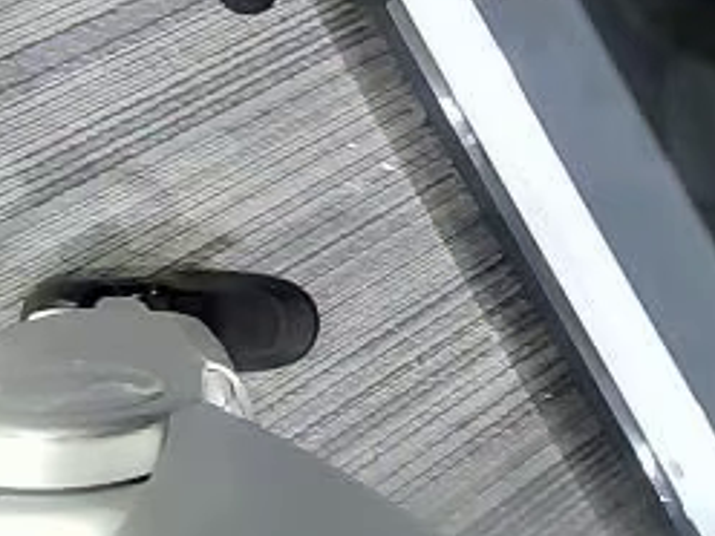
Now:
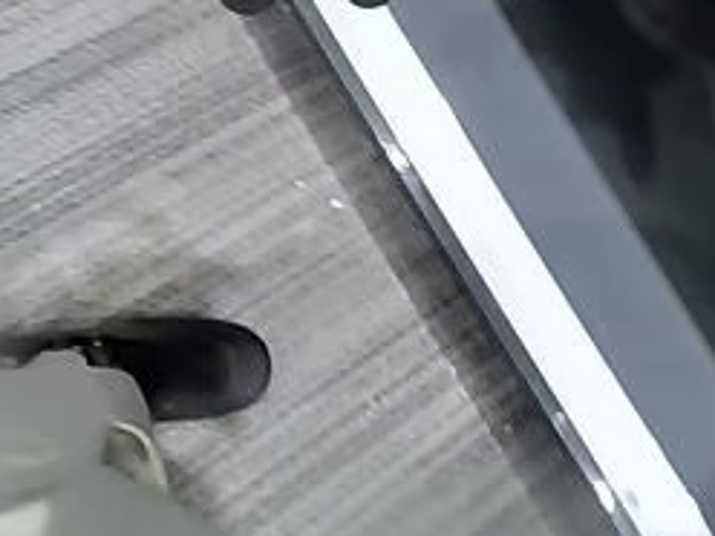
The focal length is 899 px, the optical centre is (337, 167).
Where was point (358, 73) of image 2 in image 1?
[418, 29]
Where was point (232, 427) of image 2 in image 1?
[279, 381]
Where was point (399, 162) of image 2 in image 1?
[455, 118]
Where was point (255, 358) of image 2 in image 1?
[303, 314]
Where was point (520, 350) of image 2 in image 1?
[570, 314]
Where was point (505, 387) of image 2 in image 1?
[547, 355]
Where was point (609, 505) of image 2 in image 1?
[652, 473]
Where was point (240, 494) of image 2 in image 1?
hidden
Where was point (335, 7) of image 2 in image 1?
out of view
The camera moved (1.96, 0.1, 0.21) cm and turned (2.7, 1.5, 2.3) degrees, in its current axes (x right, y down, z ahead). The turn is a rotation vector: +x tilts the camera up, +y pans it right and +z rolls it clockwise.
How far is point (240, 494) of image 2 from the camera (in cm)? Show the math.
In image 1: hidden, so can't triangulate
Estimated depth: about 57.4 cm
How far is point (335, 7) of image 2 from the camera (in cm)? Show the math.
In image 1: out of view, so can't triangulate
Estimated depth: about 49.0 cm
